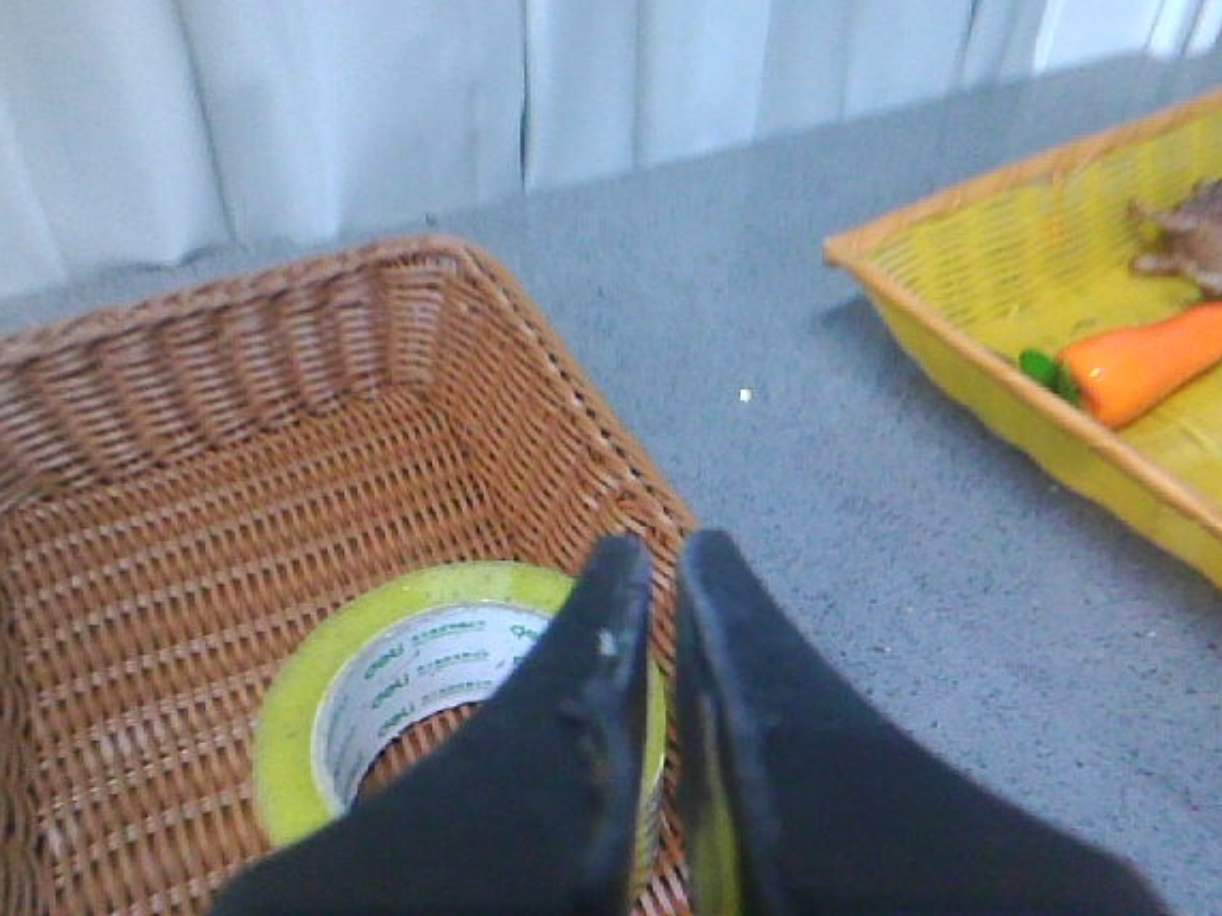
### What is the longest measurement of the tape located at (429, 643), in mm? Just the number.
92

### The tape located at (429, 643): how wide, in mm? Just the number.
43

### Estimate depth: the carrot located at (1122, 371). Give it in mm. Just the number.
452

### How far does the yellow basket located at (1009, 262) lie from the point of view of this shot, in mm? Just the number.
530

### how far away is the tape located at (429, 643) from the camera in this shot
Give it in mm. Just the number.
313

